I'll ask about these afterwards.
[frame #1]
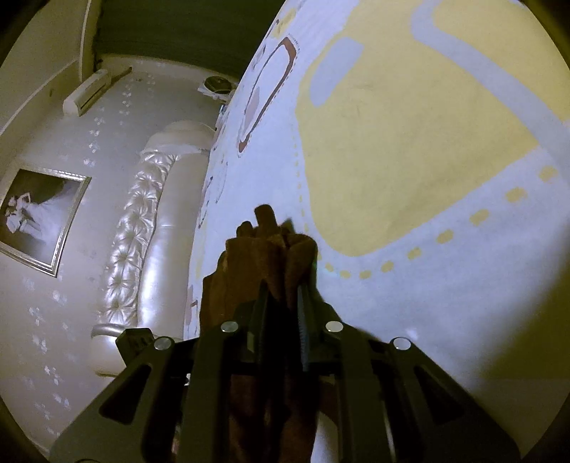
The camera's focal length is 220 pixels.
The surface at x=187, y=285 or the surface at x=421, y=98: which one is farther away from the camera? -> the surface at x=187, y=285
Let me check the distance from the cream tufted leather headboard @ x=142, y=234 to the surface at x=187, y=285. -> 42.0 centimetres
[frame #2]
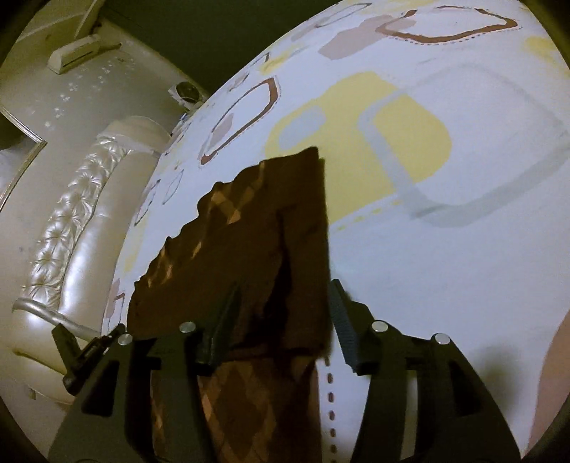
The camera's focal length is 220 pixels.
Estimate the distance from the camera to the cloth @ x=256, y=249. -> 16.9 centimetres
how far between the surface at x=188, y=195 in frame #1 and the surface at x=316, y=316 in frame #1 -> 130.9 centimetres
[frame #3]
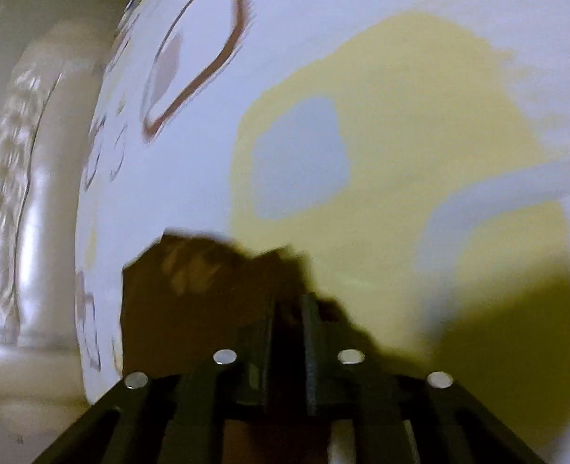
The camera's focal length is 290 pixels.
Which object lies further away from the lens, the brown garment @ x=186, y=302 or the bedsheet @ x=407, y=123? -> the brown garment
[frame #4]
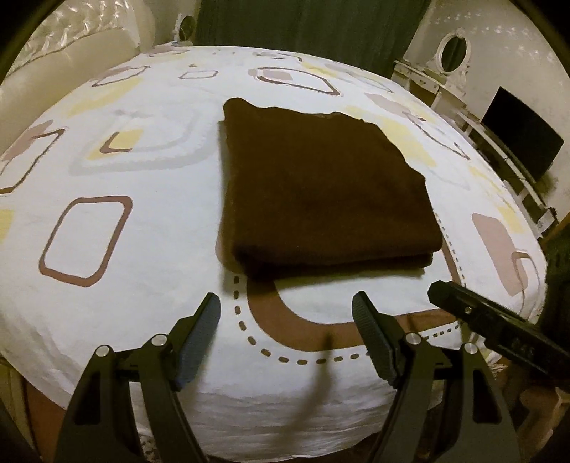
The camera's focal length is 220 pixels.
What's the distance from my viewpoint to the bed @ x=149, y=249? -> 15.0 centimetres
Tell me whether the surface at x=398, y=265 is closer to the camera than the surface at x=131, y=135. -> yep
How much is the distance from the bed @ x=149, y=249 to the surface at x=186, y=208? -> 5.0 centimetres
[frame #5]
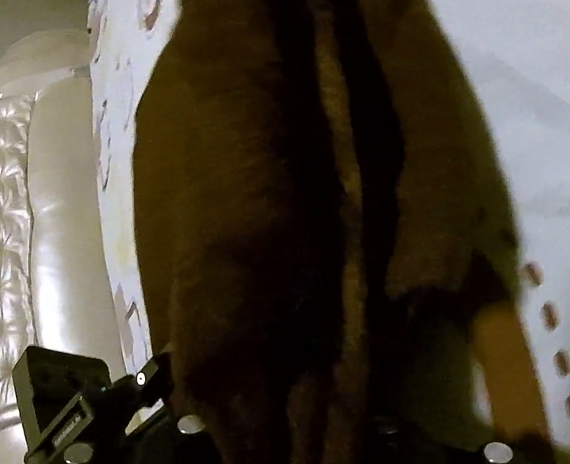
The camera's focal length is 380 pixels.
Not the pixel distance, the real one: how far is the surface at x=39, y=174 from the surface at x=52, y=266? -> 35.0 centimetres
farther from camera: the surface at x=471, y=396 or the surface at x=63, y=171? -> the surface at x=63, y=171
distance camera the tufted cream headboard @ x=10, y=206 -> 105.4 centimetres
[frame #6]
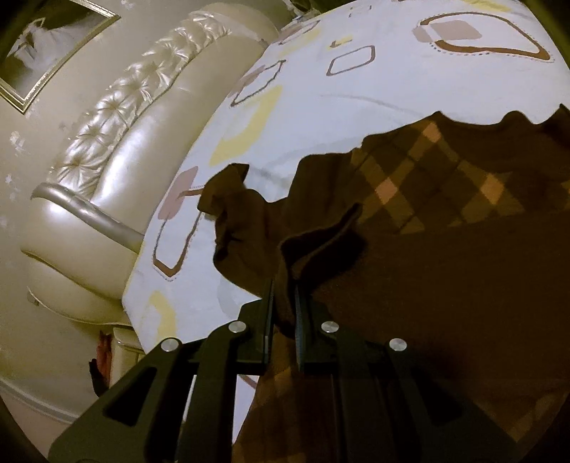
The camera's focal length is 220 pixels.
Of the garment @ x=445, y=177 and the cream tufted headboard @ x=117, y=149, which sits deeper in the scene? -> the cream tufted headboard
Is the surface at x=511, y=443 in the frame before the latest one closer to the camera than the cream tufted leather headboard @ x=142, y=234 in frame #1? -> yep
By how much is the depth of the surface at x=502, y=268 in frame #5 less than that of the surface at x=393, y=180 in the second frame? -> 4.4 centimetres
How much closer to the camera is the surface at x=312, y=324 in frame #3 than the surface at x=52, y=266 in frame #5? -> 91.8 centimetres
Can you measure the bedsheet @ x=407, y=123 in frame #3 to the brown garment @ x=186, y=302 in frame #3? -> 16.8 centimetres
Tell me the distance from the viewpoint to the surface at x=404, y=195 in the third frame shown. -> 11.1 centimetres
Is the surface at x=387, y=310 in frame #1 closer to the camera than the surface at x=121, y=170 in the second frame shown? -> yep
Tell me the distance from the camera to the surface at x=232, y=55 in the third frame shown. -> 21.6 centimetres
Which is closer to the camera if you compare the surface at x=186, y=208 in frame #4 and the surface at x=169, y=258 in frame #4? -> the surface at x=169, y=258 in frame #4
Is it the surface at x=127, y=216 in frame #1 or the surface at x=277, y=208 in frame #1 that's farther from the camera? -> the surface at x=127, y=216 in frame #1
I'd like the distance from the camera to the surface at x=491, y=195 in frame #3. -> 8.5 centimetres
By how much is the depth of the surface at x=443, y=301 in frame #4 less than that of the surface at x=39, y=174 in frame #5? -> 98.3 centimetres
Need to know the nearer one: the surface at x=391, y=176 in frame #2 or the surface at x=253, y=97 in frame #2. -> the surface at x=391, y=176 in frame #2
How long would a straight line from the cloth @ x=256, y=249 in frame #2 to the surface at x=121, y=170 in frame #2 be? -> 140.9 centimetres
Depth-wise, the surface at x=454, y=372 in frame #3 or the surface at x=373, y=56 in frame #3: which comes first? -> the surface at x=454, y=372 in frame #3
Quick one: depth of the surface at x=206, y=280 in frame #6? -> 30.5 centimetres
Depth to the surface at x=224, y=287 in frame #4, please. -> 14.6 centimetres
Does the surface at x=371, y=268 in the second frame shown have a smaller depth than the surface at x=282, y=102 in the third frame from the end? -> yep
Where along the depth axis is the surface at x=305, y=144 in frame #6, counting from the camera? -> 28.7 centimetres
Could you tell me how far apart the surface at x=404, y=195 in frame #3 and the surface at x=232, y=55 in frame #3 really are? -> 19.9 centimetres
